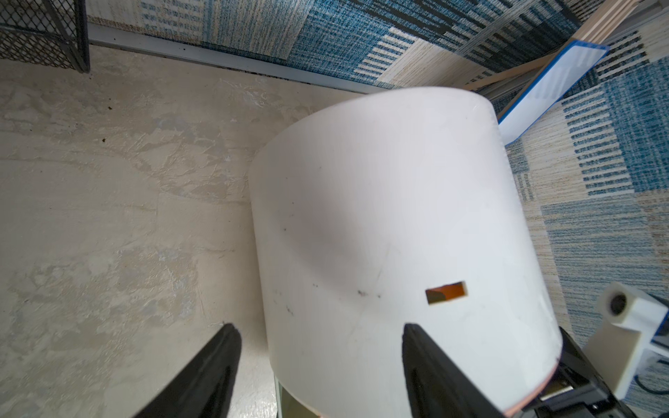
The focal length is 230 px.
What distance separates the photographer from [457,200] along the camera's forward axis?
142 mm

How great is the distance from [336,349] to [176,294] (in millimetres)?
207

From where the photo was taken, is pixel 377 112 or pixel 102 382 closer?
pixel 377 112

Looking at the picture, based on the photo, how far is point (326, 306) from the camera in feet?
0.471

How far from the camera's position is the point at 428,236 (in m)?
0.137

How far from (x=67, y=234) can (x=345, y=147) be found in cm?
27.6

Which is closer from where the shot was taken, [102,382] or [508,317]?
[508,317]

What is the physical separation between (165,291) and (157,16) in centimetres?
30.7

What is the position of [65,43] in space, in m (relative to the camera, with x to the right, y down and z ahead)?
(-0.176, -0.102, 0.159)

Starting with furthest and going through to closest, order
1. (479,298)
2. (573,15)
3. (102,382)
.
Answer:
(573,15)
(102,382)
(479,298)

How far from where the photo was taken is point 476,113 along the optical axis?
16.1cm

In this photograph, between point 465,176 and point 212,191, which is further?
point 212,191

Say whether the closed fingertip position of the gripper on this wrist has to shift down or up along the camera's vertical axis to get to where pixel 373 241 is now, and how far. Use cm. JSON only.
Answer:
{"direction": "up", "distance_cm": 2.9}

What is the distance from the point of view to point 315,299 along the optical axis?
14.7 centimetres

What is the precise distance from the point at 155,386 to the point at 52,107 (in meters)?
0.283

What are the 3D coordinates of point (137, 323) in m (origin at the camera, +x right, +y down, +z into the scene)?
(-0.188, 0.115, 0.237)

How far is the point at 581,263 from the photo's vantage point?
52.2 cm

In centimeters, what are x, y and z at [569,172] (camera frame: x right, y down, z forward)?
(55.5, -6.4, 52.6)

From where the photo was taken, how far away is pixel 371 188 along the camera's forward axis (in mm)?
142

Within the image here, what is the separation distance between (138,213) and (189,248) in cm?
6.2

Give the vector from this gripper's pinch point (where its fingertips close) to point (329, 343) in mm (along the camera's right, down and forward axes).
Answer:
(3, 29, 46)

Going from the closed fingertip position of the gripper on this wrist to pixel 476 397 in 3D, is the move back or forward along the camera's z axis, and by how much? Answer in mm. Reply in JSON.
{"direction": "back", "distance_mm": 35}

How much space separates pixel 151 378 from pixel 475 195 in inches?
12.96

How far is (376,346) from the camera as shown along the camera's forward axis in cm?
13.1

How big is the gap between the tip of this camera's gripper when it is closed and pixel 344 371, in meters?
0.059

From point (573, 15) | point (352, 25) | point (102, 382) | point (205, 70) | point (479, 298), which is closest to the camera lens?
point (479, 298)

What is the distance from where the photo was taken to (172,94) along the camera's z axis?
0.958ft
